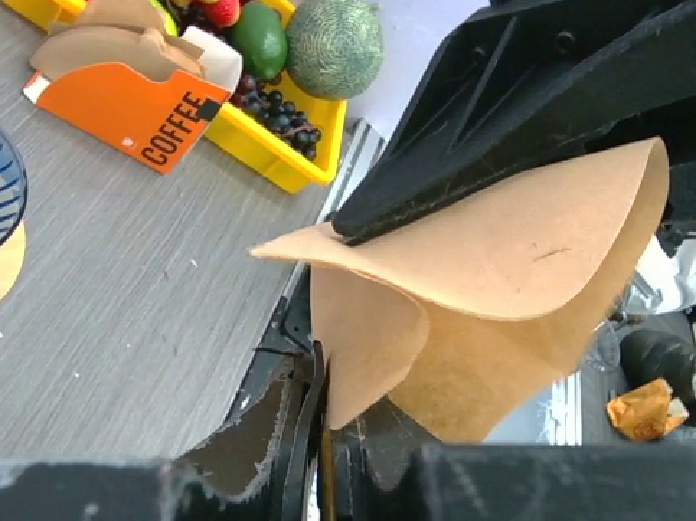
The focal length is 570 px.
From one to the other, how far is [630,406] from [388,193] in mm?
3274

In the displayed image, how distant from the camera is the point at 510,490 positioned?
0.109 ft

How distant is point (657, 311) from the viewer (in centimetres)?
157.2

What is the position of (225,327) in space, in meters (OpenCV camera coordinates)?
(-0.118, 0.065, 0.539)

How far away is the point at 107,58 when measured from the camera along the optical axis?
472mm

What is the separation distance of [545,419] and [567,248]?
83.7cm

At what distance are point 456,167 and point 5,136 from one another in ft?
0.736

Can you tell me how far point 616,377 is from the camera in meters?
3.224

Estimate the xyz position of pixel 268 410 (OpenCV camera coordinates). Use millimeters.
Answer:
(-14, 27, 98)

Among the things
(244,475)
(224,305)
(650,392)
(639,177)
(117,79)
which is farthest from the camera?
(650,392)

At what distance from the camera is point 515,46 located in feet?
0.536

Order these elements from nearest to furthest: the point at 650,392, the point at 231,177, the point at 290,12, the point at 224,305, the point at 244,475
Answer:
the point at 244,475 → the point at 224,305 → the point at 231,177 → the point at 290,12 → the point at 650,392

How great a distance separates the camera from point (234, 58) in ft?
1.670

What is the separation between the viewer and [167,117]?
50.4 centimetres

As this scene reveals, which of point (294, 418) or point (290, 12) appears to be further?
point (290, 12)

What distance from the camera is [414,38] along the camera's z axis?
2.497ft

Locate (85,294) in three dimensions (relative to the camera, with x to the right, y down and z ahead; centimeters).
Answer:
(-21.5, 2.8, 45.7)

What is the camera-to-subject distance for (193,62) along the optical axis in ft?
1.603

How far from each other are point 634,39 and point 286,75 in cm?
63.7

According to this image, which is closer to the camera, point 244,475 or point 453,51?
point 244,475

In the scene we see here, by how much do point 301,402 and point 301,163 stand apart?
1.736 feet

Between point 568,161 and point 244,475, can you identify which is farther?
point 568,161

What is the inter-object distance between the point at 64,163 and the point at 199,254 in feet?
0.470
